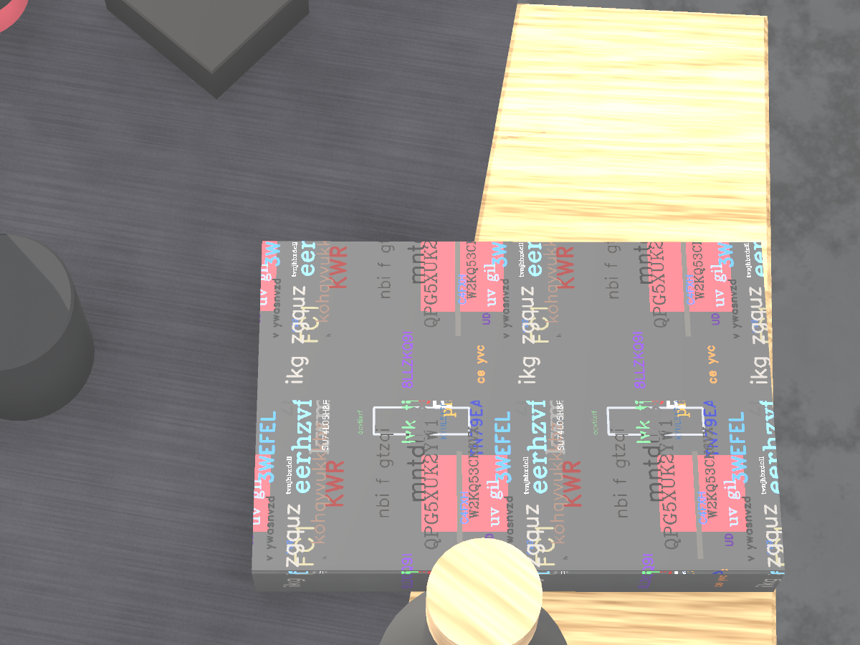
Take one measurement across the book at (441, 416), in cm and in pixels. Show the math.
True size ≈ 19.3 cm
Edges: (256, 416), (773, 416)
Size in the image = 773 - 256 = 517 px
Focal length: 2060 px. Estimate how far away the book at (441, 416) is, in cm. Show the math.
Depth = focal length · true size / size in the image = 2060 · 19.3 / 517 = 76.9 cm
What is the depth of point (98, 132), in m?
0.84
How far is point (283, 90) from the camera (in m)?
0.85
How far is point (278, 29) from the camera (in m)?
0.85
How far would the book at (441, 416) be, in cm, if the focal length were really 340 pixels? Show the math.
Depth = focal length · true size / size in the image = 340 · 19.3 / 517 = 12.7 cm
